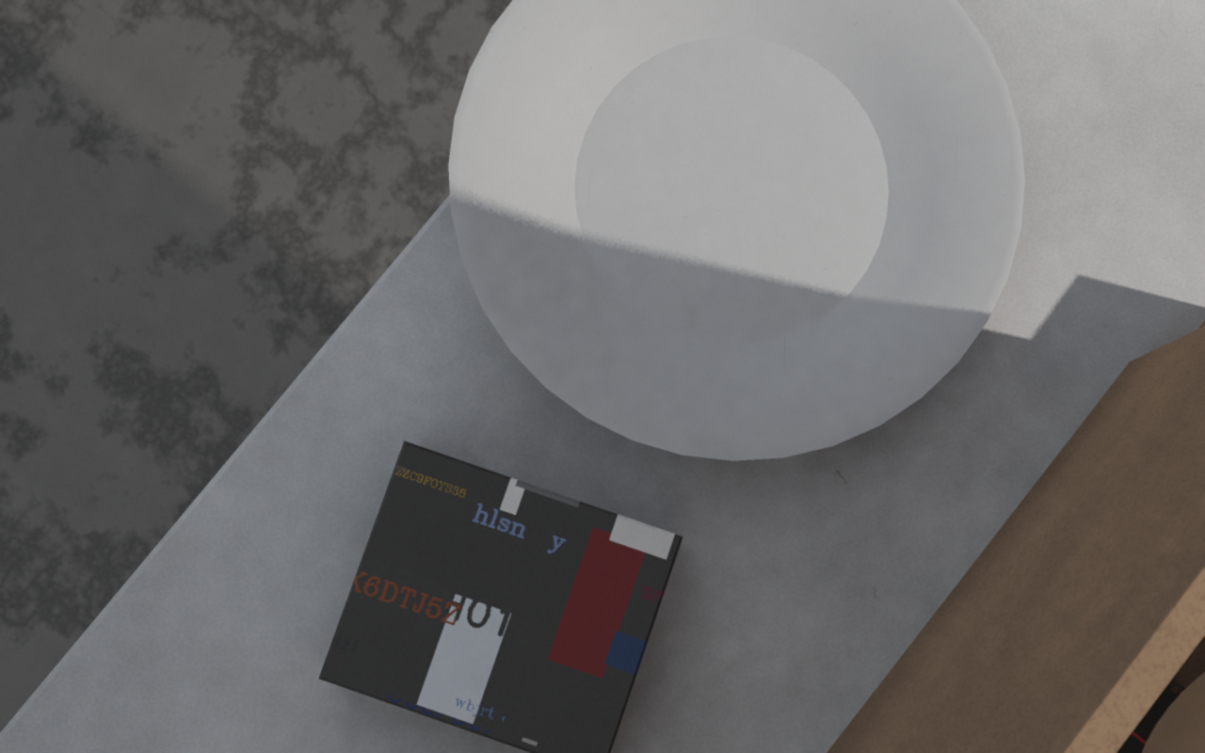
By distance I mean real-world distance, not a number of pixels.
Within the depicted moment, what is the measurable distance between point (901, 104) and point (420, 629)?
0.212m

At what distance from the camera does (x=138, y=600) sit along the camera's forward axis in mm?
540

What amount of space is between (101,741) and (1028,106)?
1.103 feet

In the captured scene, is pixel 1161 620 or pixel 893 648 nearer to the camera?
pixel 1161 620

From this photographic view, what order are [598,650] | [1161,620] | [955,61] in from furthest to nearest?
[955,61], [598,650], [1161,620]

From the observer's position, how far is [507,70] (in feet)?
1.782

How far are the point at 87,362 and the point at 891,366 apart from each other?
888 millimetres

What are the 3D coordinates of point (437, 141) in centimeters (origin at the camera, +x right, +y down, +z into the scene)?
(-11.9, -17.0, 132.6)

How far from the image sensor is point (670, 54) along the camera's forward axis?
22.05 inches

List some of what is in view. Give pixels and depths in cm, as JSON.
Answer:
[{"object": "plate", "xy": [736, 210], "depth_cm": 55.4}]

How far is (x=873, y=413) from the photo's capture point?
52.7 cm

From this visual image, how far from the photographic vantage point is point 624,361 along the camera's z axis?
53.9cm

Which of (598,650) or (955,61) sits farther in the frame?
(955,61)

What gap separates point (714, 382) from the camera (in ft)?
1.773

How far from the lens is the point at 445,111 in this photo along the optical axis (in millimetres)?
1329

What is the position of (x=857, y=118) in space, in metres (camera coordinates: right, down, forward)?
(0.077, -0.079, 0.558)

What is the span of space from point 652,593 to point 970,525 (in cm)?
10.2

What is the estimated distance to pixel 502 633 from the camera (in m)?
0.512
